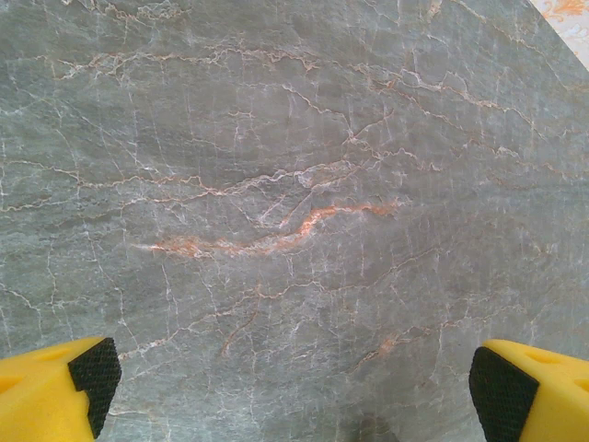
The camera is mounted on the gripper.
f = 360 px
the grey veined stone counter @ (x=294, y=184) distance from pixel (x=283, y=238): 3.3cm
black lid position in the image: black lid not found
